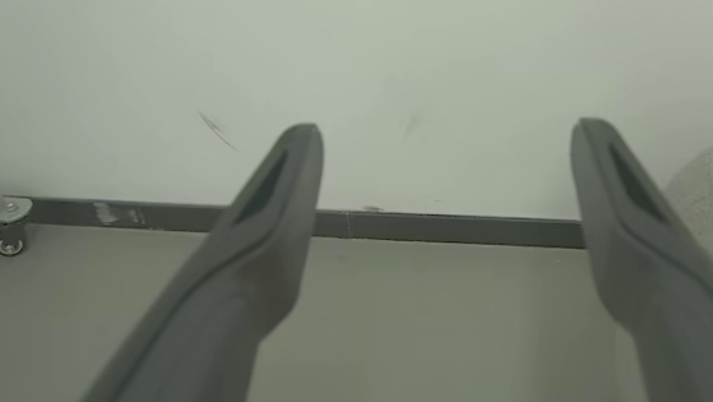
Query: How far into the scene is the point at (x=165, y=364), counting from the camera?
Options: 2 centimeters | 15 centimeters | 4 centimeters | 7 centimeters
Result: 7 centimeters
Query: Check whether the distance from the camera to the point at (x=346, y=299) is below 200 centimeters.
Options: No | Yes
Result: Yes
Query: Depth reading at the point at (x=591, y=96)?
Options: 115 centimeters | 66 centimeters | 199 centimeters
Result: 66 centimeters
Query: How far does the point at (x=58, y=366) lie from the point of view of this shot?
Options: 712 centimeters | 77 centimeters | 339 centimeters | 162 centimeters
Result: 77 centimeters
